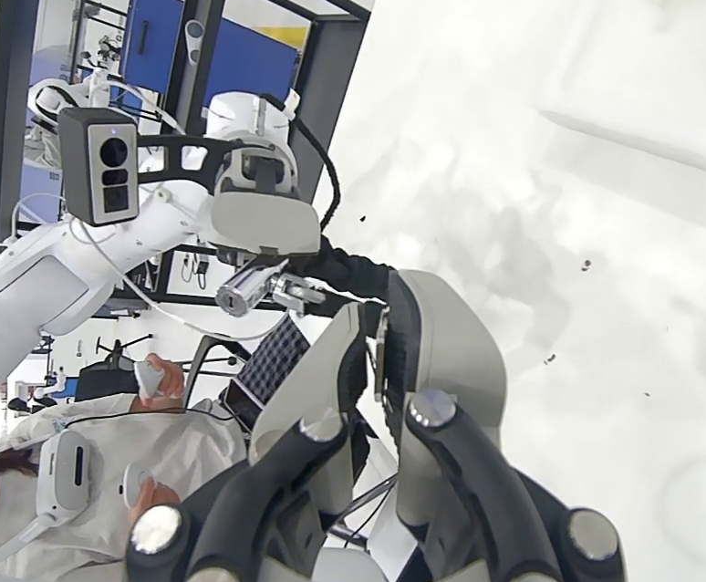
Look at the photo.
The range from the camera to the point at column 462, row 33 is 46 cm.
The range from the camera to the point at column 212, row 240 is 22 cm.
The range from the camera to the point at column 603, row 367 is 31 cm.
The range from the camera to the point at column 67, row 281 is 46 cm.
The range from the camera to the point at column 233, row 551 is 6 cm.
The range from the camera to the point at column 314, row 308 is 23 cm.
